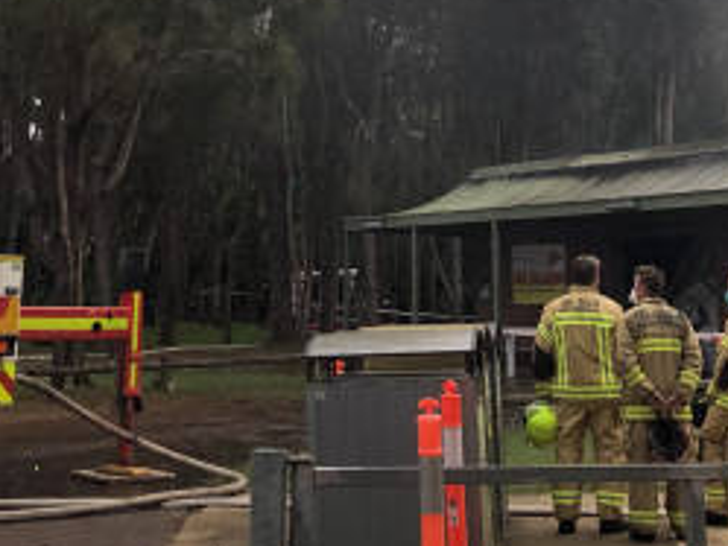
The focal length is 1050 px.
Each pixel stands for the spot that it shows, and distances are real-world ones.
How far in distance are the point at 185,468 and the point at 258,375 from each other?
12.4 m

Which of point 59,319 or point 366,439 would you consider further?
point 59,319

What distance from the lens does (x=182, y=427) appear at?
12378 millimetres

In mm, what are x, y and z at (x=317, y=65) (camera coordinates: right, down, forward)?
(-1192, -5175, 26268)

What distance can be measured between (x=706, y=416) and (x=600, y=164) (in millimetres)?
13484

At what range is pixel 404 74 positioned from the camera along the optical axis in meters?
28.6

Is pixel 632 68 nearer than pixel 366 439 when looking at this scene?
No

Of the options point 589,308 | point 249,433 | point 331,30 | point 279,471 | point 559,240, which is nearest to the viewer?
point 279,471

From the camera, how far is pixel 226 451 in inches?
406

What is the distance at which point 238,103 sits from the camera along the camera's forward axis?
844 inches

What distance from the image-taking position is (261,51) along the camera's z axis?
1737 cm

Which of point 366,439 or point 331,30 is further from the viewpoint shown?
point 331,30

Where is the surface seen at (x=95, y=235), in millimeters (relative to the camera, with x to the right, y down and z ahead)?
(-4833, -680, 18622)

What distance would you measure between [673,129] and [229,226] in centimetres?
1534

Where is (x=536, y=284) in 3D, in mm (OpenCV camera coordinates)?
(3315, 231, 20447)

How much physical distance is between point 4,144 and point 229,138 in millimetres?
6752

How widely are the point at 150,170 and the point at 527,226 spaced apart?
10.0 meters

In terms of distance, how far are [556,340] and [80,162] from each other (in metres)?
12.9

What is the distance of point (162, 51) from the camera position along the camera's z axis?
16162mm

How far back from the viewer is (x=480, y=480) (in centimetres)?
365

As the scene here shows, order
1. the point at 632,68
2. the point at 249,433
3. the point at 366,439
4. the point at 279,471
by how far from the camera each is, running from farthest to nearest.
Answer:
the point at 632,68 > the point at 249,433 > the point at 366,439 > the point at 279,471

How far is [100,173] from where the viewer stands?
60.1ft

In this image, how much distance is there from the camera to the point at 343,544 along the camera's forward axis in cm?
476
